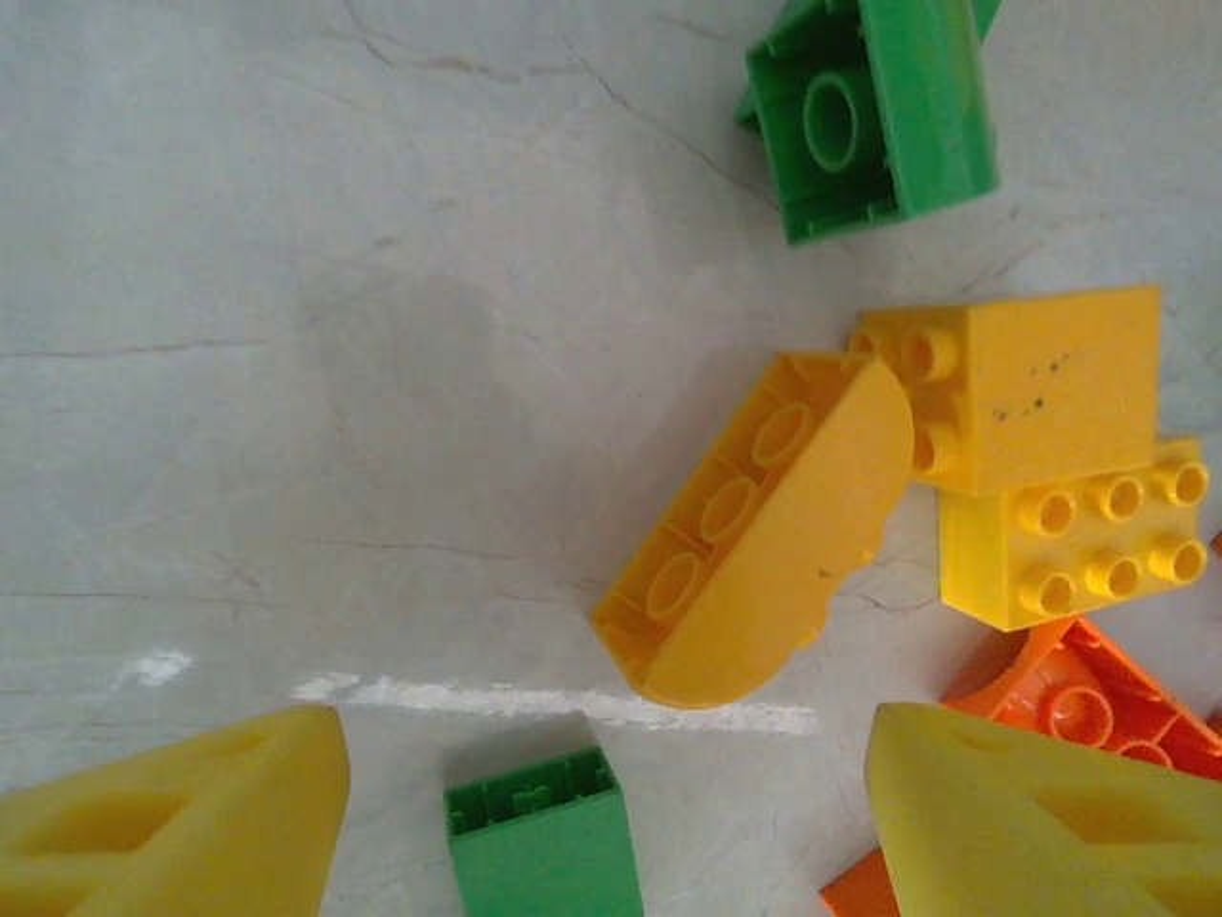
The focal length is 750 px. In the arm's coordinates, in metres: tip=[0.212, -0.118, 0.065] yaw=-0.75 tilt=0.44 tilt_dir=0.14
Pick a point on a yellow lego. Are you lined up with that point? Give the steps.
Yellow lego: at (1037, 390)
Where the gripper would land: (529, 621)
Gap right in the image ≈ 0.079 m
Gap up in the image ≈ 0.042 m
Image right, in the arm's axes = (cos(yaw), sin(yaw)) = (cos(-0.75), sin(-0.75)) = (0.732, -0.682)
Image up, in the arm's axes = (-sin(yaw), cos(yaw)) = (0.682, 0.732)
Move = gap right * image right + gap up * image up = 0.079 * (0.732, -0.682) + 0.042 * (0.682, 0.732) = (0.086, -0.023) m
Target = tip + move = (0.212, -0.118) + (0.086, -0.023) = (0.298, -0.141) m
Distance to move = sqrt(0.086^2 + (-0.023)^2) = 0.089 m
Lined up (within 0.02 m)? 0.089 >= 0.02, so no
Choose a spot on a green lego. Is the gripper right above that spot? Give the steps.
Green lego: at (541, 841)
Where the gripper would land: (529, 621)
Gap right in the image ≈ -0.001 m
Gap up in the image ≈ -0.035 m
Image right, in the arm's axes = (cos(yaw), sin(yaw)) = (cos(-0.75), sin(-0.75)) = (0.732, -0.682)
Image up, in the arm's axes = (-sin(yaw), cos(yaw)) = (0.682, 0.732)
Move = gap right * image right + gap up * image up = -0.001 * (0.732, -0.682) + (-0.035) * (0.682, 0.732) = (-0.025, -0.025) m
Target = tip + move = (0.212, -0.118) + (-0.025, -0.025) = (0.187, -0.143) m
Distance to move = sqrt((-0.025)^2 + (-0.025)^2) = 0.035 m
Lined up (within 0.02 m)? 0.035 >= 0.02, so no
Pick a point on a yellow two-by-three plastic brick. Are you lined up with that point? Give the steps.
Yellow two-by-three plastic brick: at (1033, 554)
Where the gripper would land: (529, 621)
Gap right in the image ≈ 0.094 m
Gap up in the image ≈ 0.010 m
Image right, in the arm's axes = (cos(yaw), sin(yaw)) = (cos(-0.75), sin(-0.75)) = (0.732, -0.682)
Image up, in the arm's axes = (-sin(yaw), cos(yaw)) = (0.682, 0.732)
Move = gap right * image right + gap up * image up = 0.094 * (0.732, -0.682) + 0.010 * (0.682, 0.732) = (0.076, -0.057) m
Target = tip + move = (0.212, -0.118) + (0.076, -0.057) = (0.288, -0.175) m
Distance to move = sqrt(0.076^2 + (-0.057)^2) = 0.095 m
Lined up (within 0.02 m)? 0.095 >= 0.02, so no
